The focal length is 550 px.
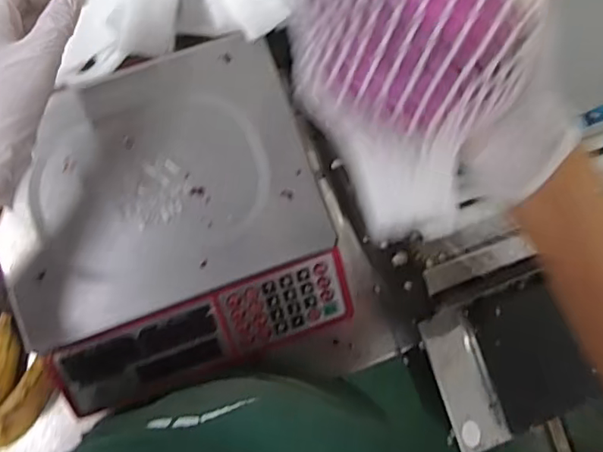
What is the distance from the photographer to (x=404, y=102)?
25.5 cm

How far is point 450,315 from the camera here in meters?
0.545

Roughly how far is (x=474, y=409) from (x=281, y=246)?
237 mm

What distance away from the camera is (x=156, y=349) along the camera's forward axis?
1.799 ft

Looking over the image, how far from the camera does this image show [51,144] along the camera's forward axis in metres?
0.480

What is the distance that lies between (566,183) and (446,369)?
0.271 meters

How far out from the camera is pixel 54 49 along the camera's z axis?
0.332 metres

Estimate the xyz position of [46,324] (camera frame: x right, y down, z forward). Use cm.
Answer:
(-22.8, 8.6, 48.6)

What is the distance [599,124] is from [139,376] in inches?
18.93

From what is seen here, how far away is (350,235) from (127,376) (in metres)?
0.277

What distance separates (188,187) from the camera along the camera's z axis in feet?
1.638

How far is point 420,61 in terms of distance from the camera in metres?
0.245

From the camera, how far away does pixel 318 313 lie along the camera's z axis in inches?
22.94

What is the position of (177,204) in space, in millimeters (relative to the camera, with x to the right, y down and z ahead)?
(-116, -21, 499)

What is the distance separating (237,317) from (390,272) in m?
0.173

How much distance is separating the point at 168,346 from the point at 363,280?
0.226 m

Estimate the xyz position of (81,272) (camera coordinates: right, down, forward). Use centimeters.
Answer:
(-20.1, 4.1, 49.1)

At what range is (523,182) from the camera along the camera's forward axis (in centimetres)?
33.2
